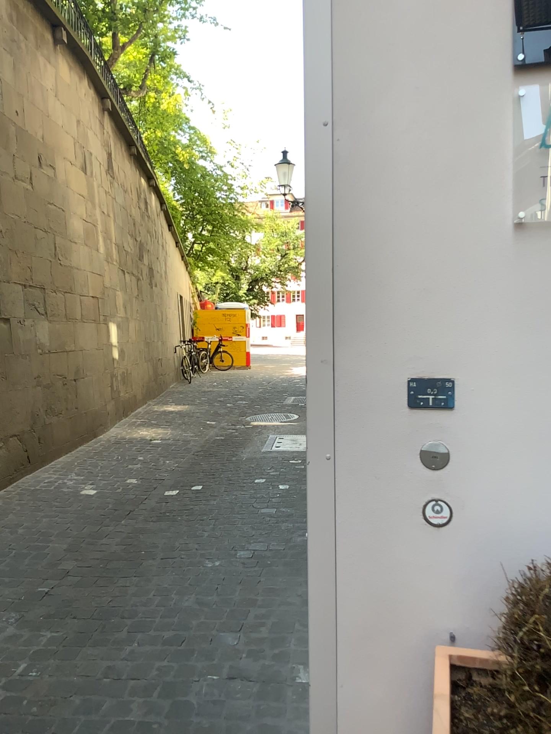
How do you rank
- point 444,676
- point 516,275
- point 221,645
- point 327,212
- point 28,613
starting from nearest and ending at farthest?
point 444,676
point 516,275
point 327,212
point 221,645
point 28,613

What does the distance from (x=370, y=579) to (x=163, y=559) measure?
203 centimetres

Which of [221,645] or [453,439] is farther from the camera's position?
[221,645]

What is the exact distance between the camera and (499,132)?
1.40 m

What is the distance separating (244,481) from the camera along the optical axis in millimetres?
4816

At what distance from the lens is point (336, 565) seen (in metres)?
1.56

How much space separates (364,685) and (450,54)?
1.56 meters

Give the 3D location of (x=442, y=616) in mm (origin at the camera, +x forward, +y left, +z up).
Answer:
(1503, -408, -621)

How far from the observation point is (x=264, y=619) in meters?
2.59

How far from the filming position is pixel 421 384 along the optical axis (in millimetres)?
1481

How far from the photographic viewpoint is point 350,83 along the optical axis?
1495 mm

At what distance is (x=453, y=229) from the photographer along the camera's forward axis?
1446mm

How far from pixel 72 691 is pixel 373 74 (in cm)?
224

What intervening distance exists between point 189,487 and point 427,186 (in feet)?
12.0

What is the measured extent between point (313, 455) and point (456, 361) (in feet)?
1.41

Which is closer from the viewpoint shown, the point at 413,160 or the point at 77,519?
the point at 413,160

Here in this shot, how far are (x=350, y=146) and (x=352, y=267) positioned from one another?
30 centimetres

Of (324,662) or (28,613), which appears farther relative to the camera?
(28,613)

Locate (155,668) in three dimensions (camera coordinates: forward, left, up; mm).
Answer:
(2295, 458, -1142)

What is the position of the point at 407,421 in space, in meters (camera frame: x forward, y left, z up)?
(1.50, -0.32, -0.14)

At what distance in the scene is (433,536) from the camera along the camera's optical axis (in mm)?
1498

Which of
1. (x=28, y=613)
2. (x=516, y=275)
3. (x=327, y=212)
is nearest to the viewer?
(x=516, y=275)

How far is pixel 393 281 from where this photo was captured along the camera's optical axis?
149cm
